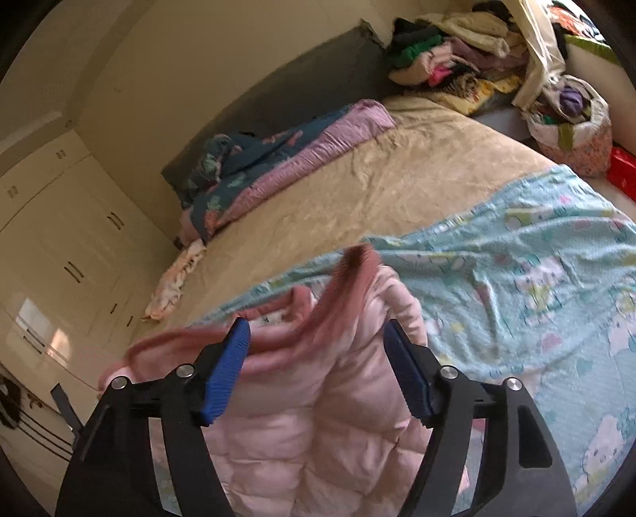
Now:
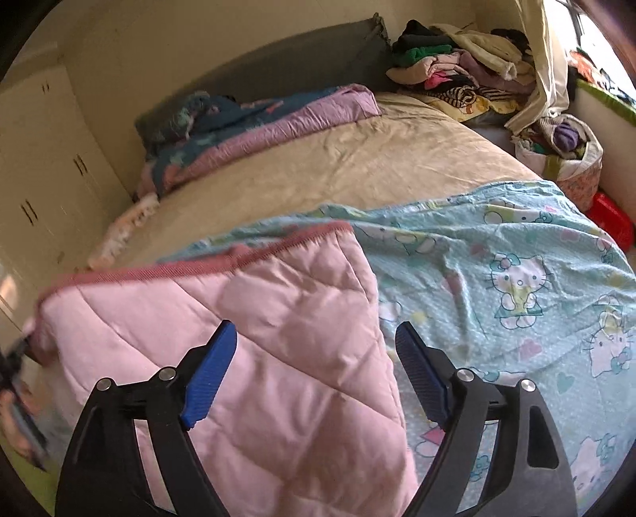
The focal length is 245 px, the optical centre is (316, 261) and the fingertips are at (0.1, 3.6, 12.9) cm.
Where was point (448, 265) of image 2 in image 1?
[477, 278]
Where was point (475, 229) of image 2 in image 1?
[496, 240]
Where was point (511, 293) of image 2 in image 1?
[533, 293]
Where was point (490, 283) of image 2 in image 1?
[514, 288]
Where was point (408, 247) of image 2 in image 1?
[442, 267]
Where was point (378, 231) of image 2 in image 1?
[415, 257]
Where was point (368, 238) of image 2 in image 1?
[408, 264]
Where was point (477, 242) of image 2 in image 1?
[499, 252]
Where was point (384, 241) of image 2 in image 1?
[421, 265]
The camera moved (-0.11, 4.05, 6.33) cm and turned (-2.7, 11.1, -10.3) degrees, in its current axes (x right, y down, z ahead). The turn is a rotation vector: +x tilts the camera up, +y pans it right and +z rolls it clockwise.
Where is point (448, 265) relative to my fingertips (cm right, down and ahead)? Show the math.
In image 1: (477, 278)
Lens distortion: too large to triangulate
Depth ≈ 27.8 cm
Right of the camera ≈ 16.8 cm
Down from the camera ≈ 0.6 cm
From the fingertips = (right, down, depth) − fingertips = (16.8, 0.6, 27.8) − (0.1, 3.6, 12.9) = (16.7, -3.0, 14.9) cm
Between the fingers? no
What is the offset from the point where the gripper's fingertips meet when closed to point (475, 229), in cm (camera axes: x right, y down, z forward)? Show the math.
In image 1: (496, 240)
Lens distortion: too large to triangulate
Depth ≈ 27.3 cm
Right of the camera ≈ 21.1 cm
Down from the camera ≈ -4.2 cm
From the fingertips = (right, down, depth) − fingertips = (21.1, -4.2, 27.3) − (0.1, 3.6, 12.9) = (21.0, -7.8, 14.4) cm
Between the fingers? no
